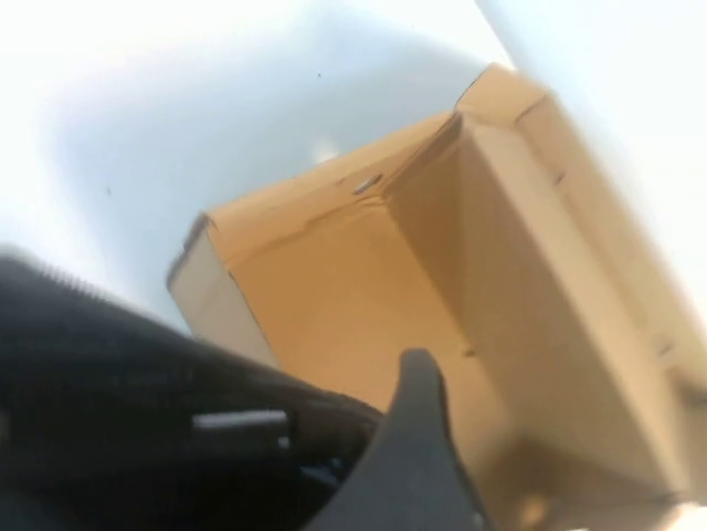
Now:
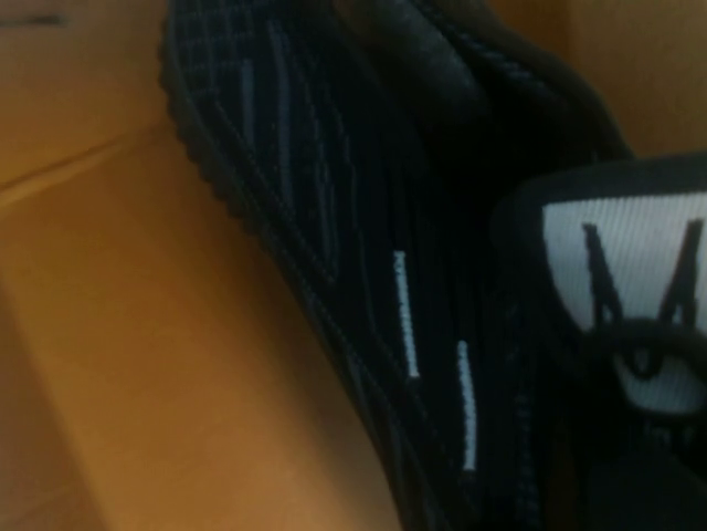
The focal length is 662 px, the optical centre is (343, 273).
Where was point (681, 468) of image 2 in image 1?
on the gripper
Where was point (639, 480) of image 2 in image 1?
on the gripper
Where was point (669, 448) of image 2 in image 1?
on the gripper
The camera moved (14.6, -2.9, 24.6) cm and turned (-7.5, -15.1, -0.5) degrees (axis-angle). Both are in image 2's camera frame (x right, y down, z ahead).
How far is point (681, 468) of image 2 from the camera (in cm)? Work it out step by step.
Match in image 1: it moves with the camera, so can't triangulate
Depth ≈ 7.8 cm
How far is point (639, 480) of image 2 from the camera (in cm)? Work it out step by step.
Match in image 1: it moves with the camera, so can't triangulate
Depth ≈ 7.5 cm
